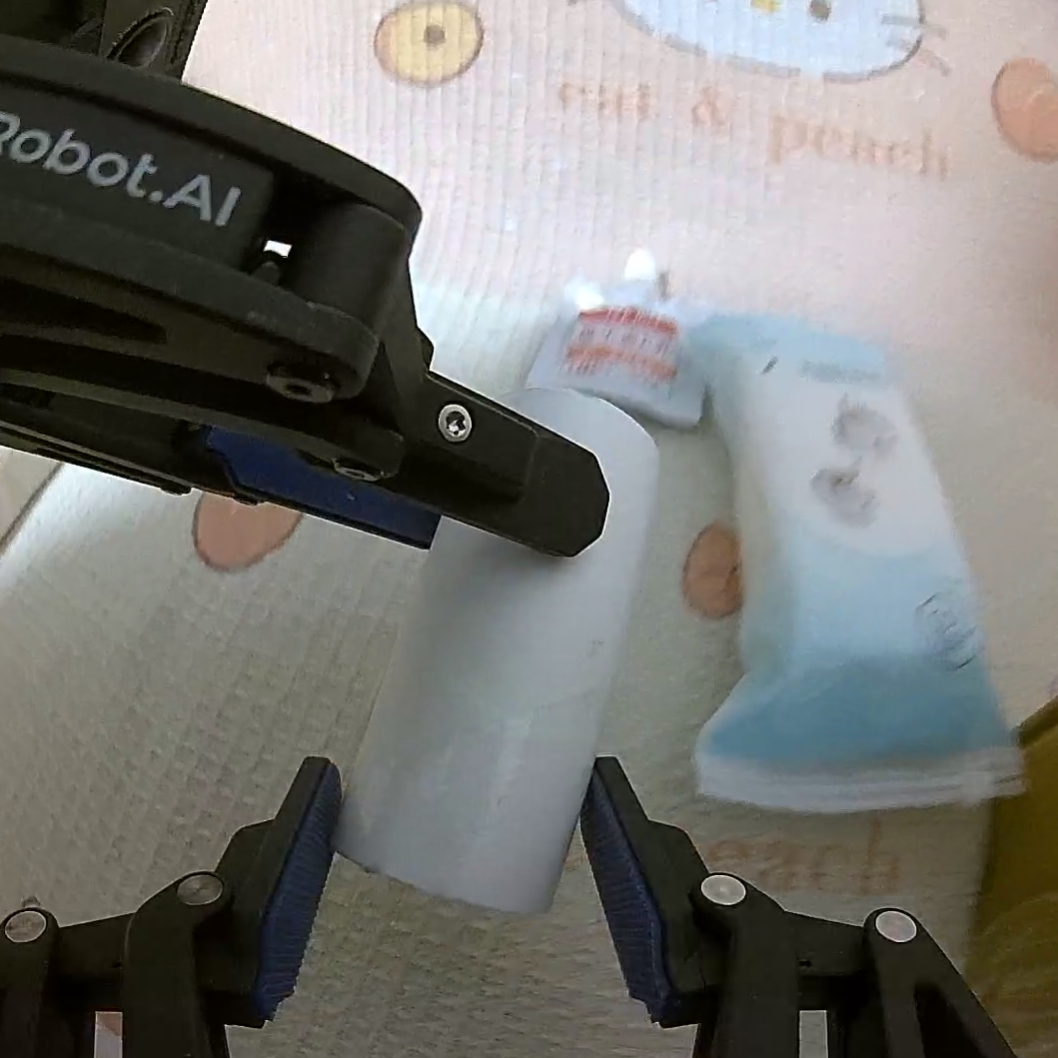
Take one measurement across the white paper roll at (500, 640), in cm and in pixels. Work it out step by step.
Physical size ≈ 3.9 cm
Opposite edges: (406, 613), (613, 674)
Size in pixels = √((613 − 406)² + (674 − 613)²) = 216 px
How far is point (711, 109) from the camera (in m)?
0.220
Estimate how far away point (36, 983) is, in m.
0.053
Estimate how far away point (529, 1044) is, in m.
0.140
